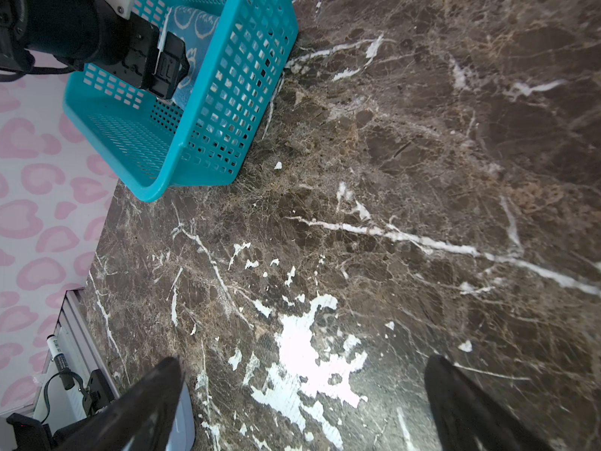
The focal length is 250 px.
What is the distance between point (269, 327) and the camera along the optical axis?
0.889ft

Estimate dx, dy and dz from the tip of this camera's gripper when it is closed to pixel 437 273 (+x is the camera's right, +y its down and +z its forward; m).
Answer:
(0.106, -0.016, 0.099)

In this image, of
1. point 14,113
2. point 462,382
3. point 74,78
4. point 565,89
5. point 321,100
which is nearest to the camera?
point 462,382

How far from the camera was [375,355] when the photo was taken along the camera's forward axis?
21.1 centimetres

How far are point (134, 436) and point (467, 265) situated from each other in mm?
205

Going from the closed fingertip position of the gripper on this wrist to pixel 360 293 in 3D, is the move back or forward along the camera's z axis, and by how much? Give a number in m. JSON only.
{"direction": "forward", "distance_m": 0.129}

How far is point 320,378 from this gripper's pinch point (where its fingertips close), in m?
0.163

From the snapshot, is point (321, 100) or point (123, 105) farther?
point (123, 105)

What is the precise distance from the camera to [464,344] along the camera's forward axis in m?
0.180

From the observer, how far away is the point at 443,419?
81 mm

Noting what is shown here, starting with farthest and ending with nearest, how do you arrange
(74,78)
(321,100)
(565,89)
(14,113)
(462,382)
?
(14,113) > (74,78) > (321,100) > (565,89) > (462,382)

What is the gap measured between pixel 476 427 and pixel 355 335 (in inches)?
6.41

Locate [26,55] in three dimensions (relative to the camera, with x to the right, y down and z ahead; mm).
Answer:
(-214, -125, 199)

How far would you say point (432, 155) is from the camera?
0.205 m

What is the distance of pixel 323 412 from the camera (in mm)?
229

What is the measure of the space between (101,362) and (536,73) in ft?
2.234

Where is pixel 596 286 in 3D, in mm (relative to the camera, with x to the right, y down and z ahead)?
(177, 34, 149)

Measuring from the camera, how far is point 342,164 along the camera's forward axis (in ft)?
0.809

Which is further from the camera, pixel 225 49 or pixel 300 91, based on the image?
pixel 300 91

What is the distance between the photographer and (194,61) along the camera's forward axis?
0.366 m

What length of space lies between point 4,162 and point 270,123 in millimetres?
479

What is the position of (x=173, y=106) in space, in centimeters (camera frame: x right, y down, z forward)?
(-20.7, -18.1, 41.5)

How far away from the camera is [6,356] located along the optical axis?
0.534 m

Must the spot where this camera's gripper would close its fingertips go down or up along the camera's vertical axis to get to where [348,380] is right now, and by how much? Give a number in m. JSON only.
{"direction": "down", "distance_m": 0.076}

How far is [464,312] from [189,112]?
257 mm

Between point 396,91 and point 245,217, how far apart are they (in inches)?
7.92
